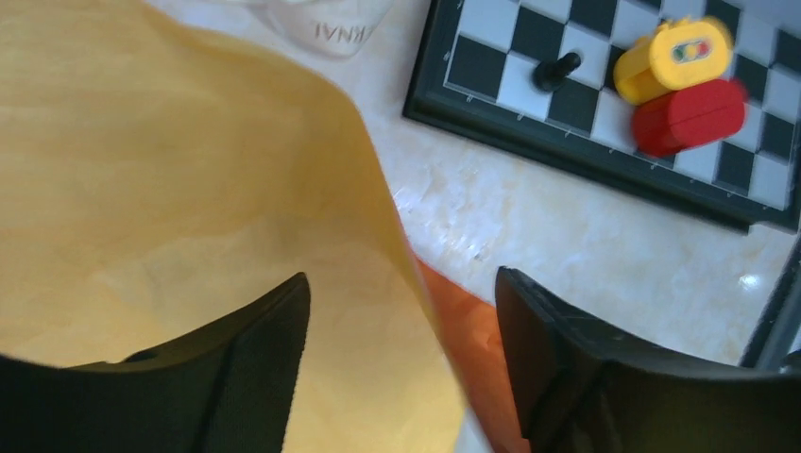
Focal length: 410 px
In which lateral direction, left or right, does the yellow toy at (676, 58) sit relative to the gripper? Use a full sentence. Compared with the jaws, the yellow toy at (676, 58) is off to the right.
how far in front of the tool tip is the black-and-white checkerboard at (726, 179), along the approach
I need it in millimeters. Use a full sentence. Measured along the approach axis, the fingertips are short of the black-and-white checkerboard at (726, 179) by 138 mm.
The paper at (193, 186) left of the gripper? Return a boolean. True
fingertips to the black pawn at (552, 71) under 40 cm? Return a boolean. True
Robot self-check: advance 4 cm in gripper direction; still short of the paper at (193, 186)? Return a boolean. True
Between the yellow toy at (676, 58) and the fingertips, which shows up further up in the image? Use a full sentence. The yellow toy at (676, 58) is further up in the image.
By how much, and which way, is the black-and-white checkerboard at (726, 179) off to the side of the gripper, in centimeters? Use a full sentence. The lateral shift required before the jaws line up with the black-and-white checkerboard at (726, 179) is 23.6 cm right.
